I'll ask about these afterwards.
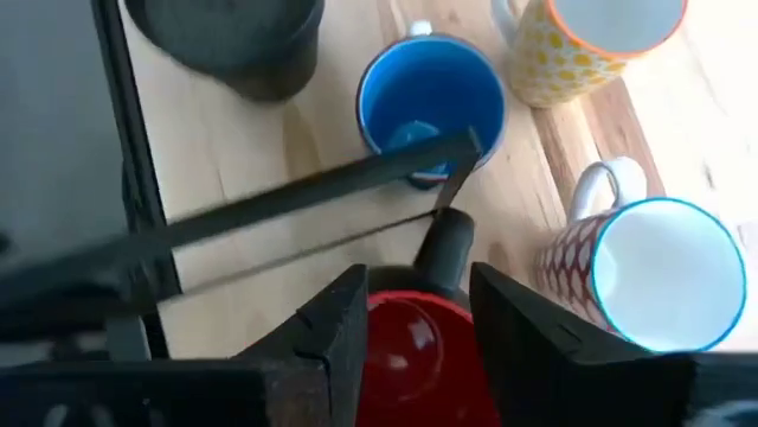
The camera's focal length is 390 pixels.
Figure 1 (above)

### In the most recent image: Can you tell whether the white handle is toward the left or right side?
Right.

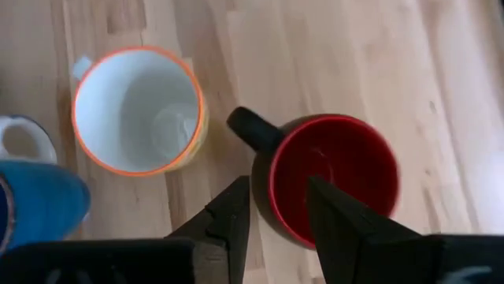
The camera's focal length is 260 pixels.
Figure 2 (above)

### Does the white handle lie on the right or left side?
Left.

